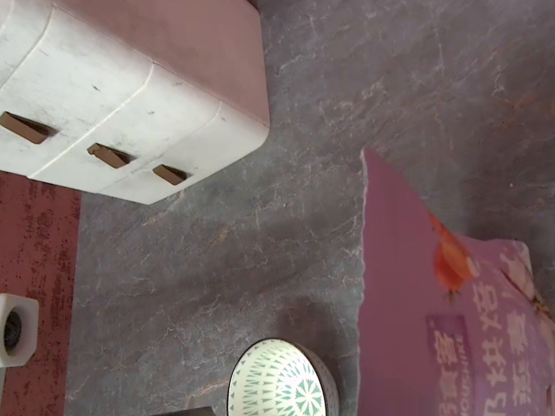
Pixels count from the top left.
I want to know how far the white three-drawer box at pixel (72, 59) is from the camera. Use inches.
14 inches
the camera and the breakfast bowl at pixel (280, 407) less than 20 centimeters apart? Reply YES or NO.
NO
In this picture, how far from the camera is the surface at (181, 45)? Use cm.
40 centimeters
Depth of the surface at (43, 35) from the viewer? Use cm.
32 centimeters
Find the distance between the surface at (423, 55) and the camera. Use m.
0.36 meters
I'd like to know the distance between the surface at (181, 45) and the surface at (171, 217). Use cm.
25 centimeters
